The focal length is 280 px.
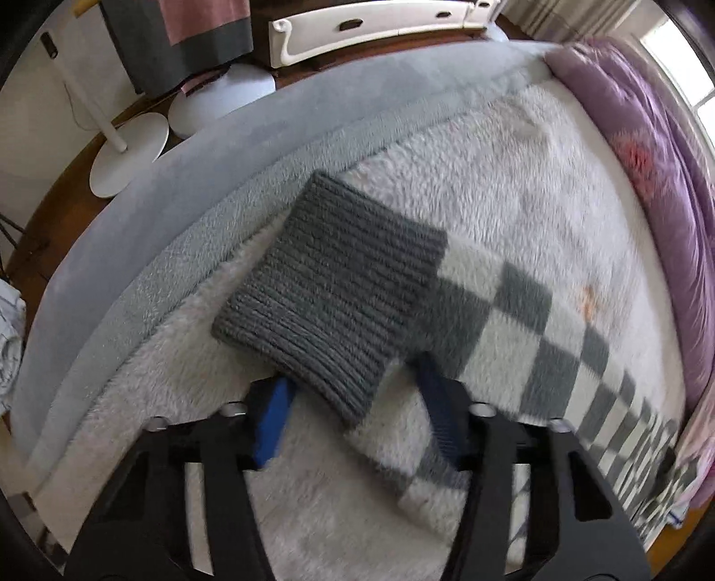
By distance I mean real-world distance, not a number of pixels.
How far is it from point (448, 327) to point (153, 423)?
0.124 metres

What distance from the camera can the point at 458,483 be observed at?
101 millimetres

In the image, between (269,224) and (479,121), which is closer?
(269,224)

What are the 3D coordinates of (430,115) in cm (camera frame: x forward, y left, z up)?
(15.2, -4.8, 11.6)

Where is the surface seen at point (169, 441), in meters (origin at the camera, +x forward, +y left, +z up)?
(0.055, 0.054, -0.043)

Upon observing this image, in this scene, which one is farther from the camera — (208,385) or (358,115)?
(358,115)

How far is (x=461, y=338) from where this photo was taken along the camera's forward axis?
0.117 m

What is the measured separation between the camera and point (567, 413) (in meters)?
0.119

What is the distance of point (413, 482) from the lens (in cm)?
10.0

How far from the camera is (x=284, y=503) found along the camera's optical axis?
0.100 metres

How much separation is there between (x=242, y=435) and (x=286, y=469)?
2.28 inches

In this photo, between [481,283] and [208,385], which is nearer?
[208,385]

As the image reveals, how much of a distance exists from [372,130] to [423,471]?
18.0 centimetres

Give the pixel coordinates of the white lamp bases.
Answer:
[130, 152]

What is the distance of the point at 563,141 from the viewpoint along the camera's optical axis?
0.191 m

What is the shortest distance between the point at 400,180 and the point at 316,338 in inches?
3.63

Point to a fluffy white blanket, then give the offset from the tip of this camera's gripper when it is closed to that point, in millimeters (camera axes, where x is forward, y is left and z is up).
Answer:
(514,170), offset (28, -111, 119)

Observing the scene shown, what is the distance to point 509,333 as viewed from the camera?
0.120m

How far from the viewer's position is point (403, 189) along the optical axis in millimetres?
136
